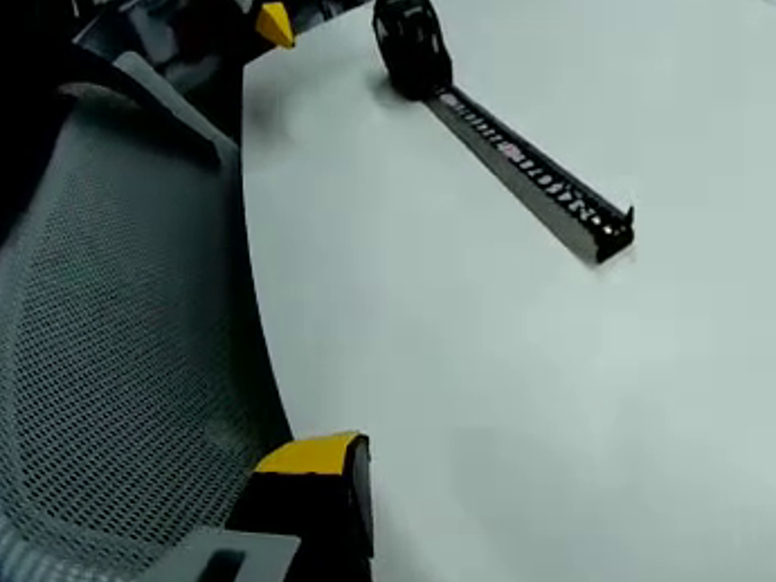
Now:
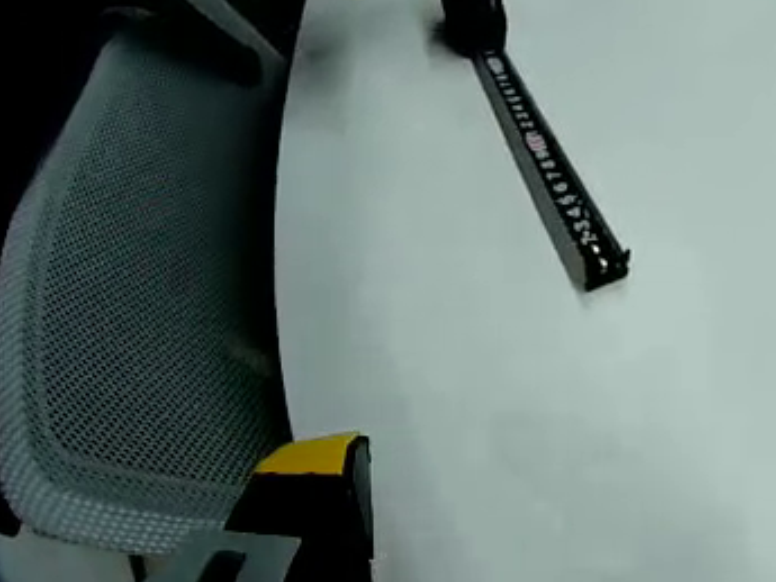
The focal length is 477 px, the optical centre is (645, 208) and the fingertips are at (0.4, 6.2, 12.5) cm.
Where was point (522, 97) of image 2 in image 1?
[485, 118]
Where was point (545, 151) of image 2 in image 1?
[520, 155]
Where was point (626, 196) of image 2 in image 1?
[609, 176]
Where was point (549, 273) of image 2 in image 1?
[551, 254]
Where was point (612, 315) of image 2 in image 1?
[624, 278]
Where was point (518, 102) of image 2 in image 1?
[481, 122]
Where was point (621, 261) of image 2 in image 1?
[625, 223]
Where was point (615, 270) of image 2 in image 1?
[621, 235]
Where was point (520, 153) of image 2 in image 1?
[495, 163]
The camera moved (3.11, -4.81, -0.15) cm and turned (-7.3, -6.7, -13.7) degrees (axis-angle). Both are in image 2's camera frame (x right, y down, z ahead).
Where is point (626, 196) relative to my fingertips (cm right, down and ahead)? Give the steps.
Same point in image 1: (609, 176)
Lens distortion: small
Without the rotation = (609, 176) rotated by (7.3, 6.7, 13.7) degrees = (680, 114)
Parallax in y = 114 − 196 = -82 px
Pixels from centre = 114 − 208 = -94 px
Depth = (focal length × move down − pixels from centre × move ahead) ÷ parallax = (477 × (-4.81) − (-94) × (-0.15)) ÷ (-82) = (-2294.37 − 14.1) ÷ (-82) = -2308.47 ÷ (-82) = 28.2 cm
Right of the camera = (x − centre x) × depth ÷ focal length = (626 − 645) × 28.2 ÷ 477 = -1.1 cm
Down from the camera = (y − centre y) × depth ÷ focal length = (196 − 208) × 28.2 ÷ 477 = -0.7 cm
From the fingertips = (right, down, depth) − fingertips = (-1.1, -0.7, 28.2) − (0.4, 6.2, 12.5) = (-1.5, -6.9, 15.7) cm
Between the fingers? no
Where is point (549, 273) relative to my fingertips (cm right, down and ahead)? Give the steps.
Same point in image 1: (551, 254)
Lens distortion: small
Without the rotation = (551, 254) rotated by (7.3, 6.7, 13.7) degrees = (607, 177)
Parallax in y = 177 − 273 = -96 px
Pixels from centre = 177 − 208 = -31 px
Depth = (focal length × move down − pixels from centre × move ahead) ÷ parallax = (477 × (-4.81) − (-31) × (-0.15)) ÷ (-96) = (-2294.37 − 4.65) ÷ (-96) = -2299.02 ÷ (-96) = 23.9 cm
Right of the camera = (x − centre x) × depth ÷ focal length = (549 − 645) × 23.9 ÷ 477 = -4.8 cm
Down from the camera = (y − centre y) × depth ÷ focal length = (273 − 208) × 23.9 ÷ 477 = 3.3 cm
From the fingertips = (right, down, depth) − fingertips = (-4.8, 3.3, 23.9) − (0.4, 6.2, 12.5) = (-5.2, -2.9, 11.4) cm
Between the fingers? no
